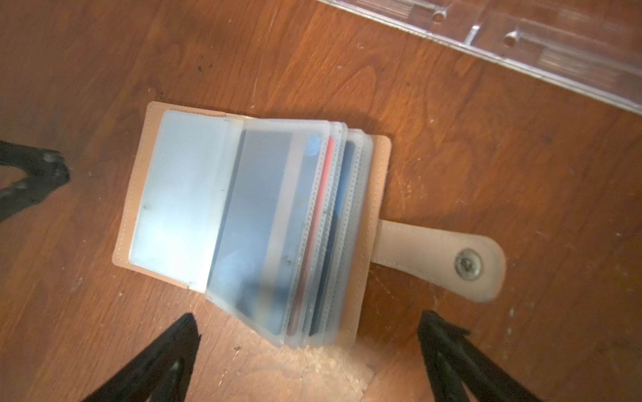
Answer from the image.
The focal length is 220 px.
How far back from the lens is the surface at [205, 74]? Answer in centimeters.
15.1 cm
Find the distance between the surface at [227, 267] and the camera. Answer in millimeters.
115 mm
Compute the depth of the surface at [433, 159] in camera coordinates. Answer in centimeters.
11.7 cm
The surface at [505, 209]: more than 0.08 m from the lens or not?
Yep
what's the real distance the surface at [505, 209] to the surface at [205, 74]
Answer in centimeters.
18.9 cm
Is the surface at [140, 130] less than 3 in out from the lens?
Nope
